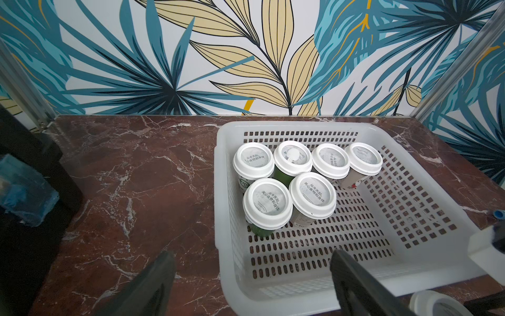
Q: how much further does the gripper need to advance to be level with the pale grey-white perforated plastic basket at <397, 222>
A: The fingertips would come level with the pale grey-white perforated plastic basket at <397, 222> after a forward move of 17.5 cm.
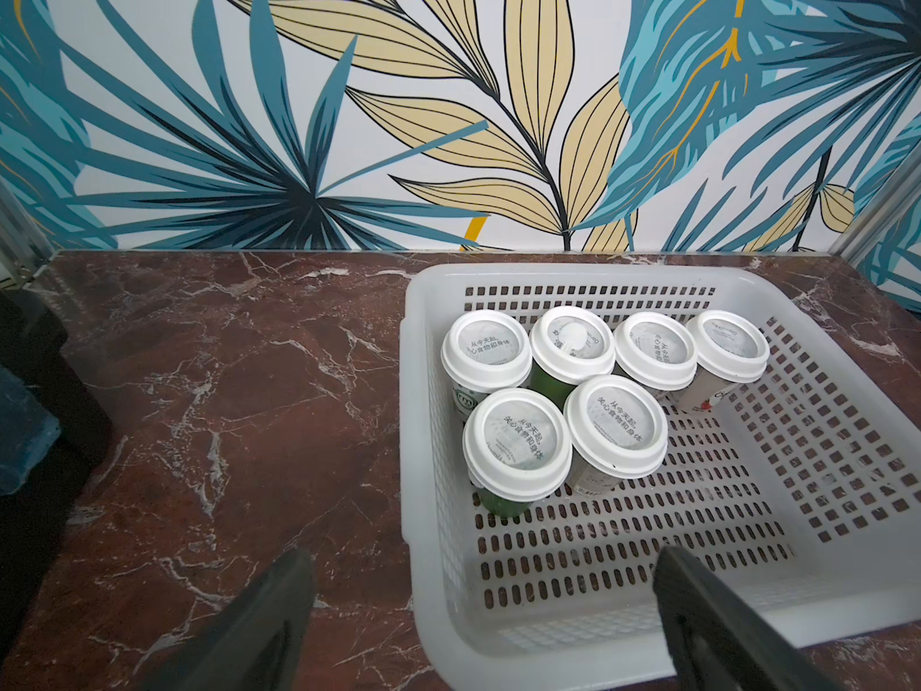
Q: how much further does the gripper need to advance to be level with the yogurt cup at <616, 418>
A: The fingertips would come level with the yogurt cup at <616, 418> after a forward move of 16.7 cm.
